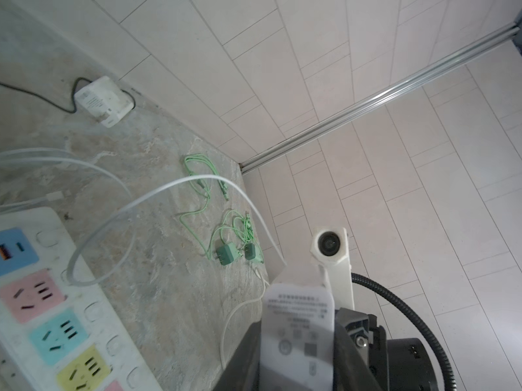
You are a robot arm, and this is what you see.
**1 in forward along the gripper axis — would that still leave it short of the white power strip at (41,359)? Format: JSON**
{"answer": true}

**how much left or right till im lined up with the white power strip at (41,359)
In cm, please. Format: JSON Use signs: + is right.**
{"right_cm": -21.7}

